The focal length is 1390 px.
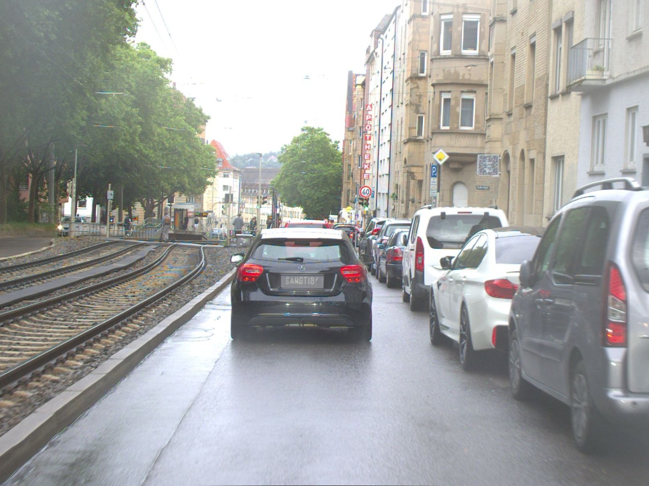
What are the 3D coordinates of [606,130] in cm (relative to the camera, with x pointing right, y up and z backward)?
(649, 257, -3205)

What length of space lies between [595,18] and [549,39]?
20.0ft

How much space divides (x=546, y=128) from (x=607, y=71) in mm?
9118

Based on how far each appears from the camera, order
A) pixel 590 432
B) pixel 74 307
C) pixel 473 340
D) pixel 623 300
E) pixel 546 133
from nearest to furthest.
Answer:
pixel 623 300, pixel 590 432, pixel 473 340, pixel 74 307, pixel 546 133

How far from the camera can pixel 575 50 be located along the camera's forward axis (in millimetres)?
35987

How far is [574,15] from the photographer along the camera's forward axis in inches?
1431

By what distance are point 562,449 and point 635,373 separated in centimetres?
108

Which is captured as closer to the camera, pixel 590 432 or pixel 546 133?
pixel 590 432

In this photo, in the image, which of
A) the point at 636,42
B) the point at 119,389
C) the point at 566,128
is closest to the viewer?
the point at 119,389

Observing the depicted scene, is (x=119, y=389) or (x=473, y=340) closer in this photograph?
(x=119, y=389)

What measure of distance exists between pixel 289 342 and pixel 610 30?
57.5 feet

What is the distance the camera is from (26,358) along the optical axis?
49.2ft

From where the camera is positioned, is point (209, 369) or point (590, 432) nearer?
point (590, 432)

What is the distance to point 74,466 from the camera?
8495 mm

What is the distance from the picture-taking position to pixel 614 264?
8847 millimetres

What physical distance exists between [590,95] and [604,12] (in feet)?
6.98

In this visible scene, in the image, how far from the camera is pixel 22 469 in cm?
804

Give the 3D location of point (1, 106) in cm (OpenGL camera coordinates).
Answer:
(-1570, 661, -6745)

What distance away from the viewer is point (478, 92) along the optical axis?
63.1 metres

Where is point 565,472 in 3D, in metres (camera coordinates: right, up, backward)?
(1.48, -1.40, -8.57)

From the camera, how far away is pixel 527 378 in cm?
1197

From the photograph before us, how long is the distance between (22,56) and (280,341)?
46.1m

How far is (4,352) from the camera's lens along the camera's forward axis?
51.2 ft
